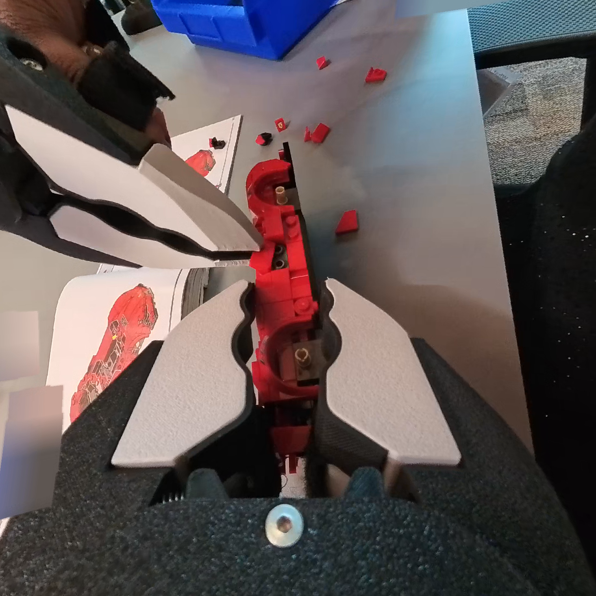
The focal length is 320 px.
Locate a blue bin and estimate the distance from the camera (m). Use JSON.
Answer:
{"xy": [255, 1], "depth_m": 0.288}

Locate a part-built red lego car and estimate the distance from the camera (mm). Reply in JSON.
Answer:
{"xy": [275, 222], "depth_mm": 147}

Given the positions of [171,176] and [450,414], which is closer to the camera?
[450,414]

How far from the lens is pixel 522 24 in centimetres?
29.6

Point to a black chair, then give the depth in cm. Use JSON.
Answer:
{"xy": [582, 295], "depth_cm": 16.3}

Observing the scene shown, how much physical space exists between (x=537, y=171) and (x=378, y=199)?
1.026 metres

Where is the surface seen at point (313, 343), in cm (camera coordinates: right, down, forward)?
(0.6, 1.8, 12.5)

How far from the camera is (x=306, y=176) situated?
255mm

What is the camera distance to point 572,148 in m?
0.200

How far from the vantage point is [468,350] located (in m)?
0.162

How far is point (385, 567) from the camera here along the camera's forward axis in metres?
0.045

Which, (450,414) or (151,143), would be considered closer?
(450,414)

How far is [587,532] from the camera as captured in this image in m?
0.131

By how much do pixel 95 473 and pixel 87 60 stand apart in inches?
5.67

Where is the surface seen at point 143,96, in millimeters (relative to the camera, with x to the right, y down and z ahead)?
(-58, -76, 119)

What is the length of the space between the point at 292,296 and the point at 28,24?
0.138 meters

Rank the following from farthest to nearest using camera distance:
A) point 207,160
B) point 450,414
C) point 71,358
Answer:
point 207,160
point 71,358
point 450,414

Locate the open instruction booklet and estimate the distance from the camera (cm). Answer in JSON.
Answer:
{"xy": [112, 336], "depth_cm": 22.6}

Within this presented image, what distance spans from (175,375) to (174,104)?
0.412 m

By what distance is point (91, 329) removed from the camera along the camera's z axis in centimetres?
23.5

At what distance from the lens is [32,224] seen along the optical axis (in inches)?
5.45

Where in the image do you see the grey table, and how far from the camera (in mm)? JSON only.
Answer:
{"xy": [406, 193], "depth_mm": 216}
